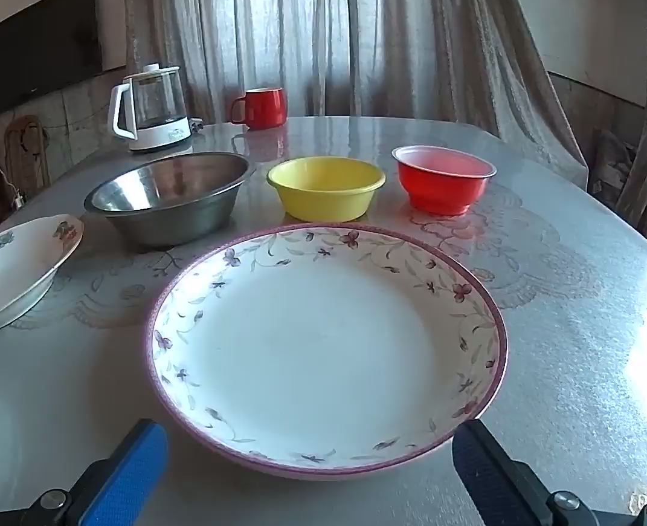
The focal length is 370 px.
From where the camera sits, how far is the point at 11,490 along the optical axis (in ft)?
0.38

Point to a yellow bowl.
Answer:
(325, 188)

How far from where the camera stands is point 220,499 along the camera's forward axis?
135 mm

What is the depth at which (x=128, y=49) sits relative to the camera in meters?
1.51

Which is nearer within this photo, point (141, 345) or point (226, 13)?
point (141, 345)

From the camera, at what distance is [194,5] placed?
1469 mm

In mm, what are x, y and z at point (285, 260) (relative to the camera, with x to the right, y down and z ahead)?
(-29, -2, 288)

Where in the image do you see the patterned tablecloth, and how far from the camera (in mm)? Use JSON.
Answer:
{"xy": [589, 327], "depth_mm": 240}

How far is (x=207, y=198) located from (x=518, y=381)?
0.26 metres

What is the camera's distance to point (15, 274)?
0.951 ft

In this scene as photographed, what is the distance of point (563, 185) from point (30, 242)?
774 mm

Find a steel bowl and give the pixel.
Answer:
(172,200)

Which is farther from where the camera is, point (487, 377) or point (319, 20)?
point (319, 20)

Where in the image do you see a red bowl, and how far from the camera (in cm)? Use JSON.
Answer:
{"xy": [441, 178], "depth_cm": 36.1}

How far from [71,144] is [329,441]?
239.1 centimetres

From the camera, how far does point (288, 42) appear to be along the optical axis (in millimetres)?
1615

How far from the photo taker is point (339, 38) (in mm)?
1634

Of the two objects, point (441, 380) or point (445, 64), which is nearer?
point (441, 380)

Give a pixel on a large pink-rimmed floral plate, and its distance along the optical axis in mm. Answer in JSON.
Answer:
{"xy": [324, 346], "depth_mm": 217}

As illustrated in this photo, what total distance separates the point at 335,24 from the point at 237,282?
1.80 m

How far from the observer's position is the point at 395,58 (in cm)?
165.6

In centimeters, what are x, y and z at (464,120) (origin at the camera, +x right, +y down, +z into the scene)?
(69.2, -72.1, 165.6)
